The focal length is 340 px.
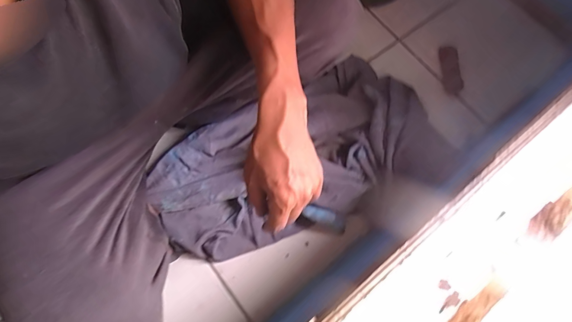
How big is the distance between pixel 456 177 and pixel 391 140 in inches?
5.36

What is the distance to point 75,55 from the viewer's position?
9.86 inches

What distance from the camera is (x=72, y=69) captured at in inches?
10.01

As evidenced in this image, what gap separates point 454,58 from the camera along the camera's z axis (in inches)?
28.94

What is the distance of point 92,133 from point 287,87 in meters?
0.190

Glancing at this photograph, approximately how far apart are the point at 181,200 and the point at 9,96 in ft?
1.408

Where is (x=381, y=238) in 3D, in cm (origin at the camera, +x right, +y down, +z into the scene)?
(17.7, 14.3, 63.9)

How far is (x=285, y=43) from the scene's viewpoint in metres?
0.364

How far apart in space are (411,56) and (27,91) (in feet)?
2.339

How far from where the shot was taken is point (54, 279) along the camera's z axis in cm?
27.9

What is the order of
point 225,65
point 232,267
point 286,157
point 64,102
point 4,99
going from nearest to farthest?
point 4,99, point 64,102, point 286,157, point 225,65, point 232,267

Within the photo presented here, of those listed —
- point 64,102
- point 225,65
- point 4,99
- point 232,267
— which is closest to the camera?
point 4,99

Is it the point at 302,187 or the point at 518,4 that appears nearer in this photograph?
the point at 302,187

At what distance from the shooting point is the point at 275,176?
348mm

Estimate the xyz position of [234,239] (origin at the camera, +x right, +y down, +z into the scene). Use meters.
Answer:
(-0.093, 0.143, 0.623)

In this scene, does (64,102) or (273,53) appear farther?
(273,53)

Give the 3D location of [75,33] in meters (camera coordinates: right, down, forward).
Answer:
(-0.147, -0.089, 0.241)

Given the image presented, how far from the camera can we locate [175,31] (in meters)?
0.340

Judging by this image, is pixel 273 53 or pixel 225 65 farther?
pixel 225 65

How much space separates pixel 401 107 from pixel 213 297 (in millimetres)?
491

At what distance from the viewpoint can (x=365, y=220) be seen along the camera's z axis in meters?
0.644

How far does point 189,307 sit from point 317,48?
1.577ft

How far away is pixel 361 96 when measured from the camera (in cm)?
66.2
